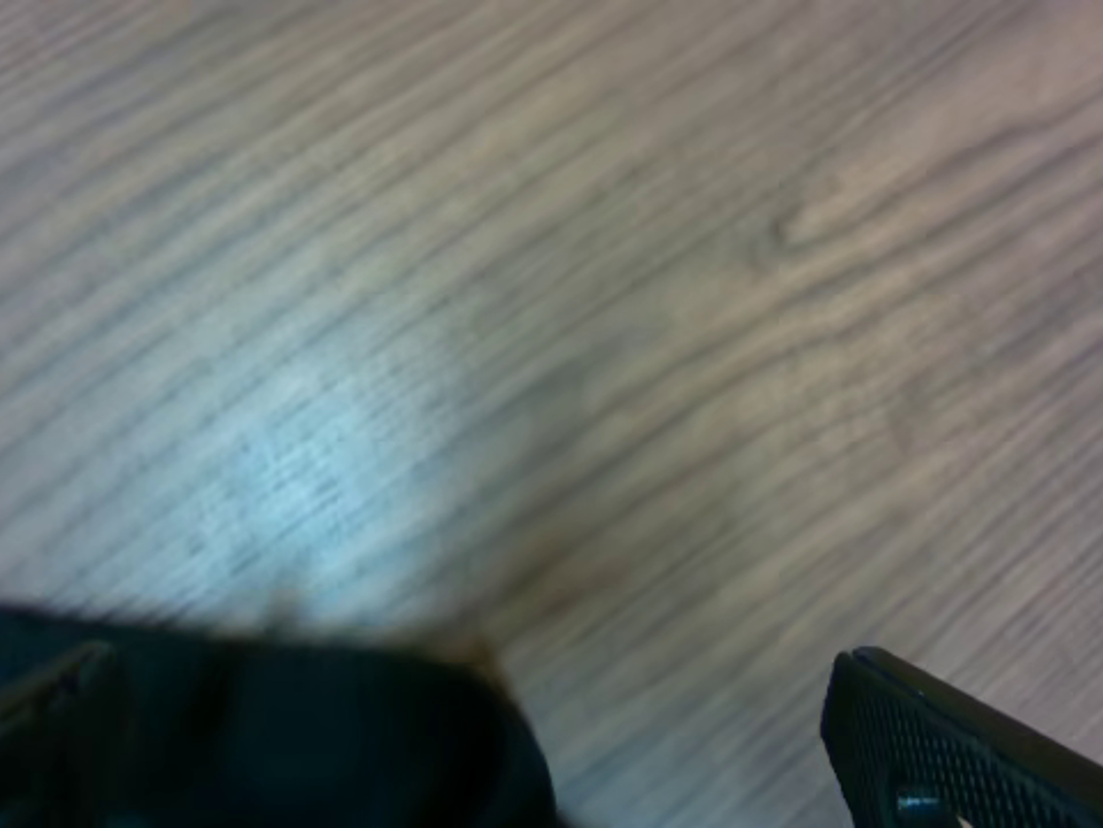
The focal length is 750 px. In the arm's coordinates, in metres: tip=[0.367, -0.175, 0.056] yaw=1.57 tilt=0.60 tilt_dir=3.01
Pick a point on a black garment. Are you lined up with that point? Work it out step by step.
Black garment: pixel (318, 737)
Going straight down, the gripper lands at: (452, 625)
Offset right in the picture ≈ -0.027 m
Offset up in the picture ≈ -0.022 m
Picture right, in the arm's axes = (cos(yaw), sin(yaw)) = (cos(1.57), sin(1.57)) = (0.001, 1.000)
Picture up, in the arm's axes = (-sin(yaw), cos(yaw)) = (-1.000, 0.001)
Move = offset right * picture right + offset up * picture up = -0.027 * (0.001, 1.000) + (-0.022) * (-1.000, 0.001) = (0.022, -0.027) m
Target = tip + move = (0.367, -0.175) + (0.022, -0.027) = (0.389, -0.202) m
Length of the move = sqrt(0.022^2 + (-0.027)^2) = 0.035 m
Lined up (within 0.02 m)? 0.035 >= 0.02, so no
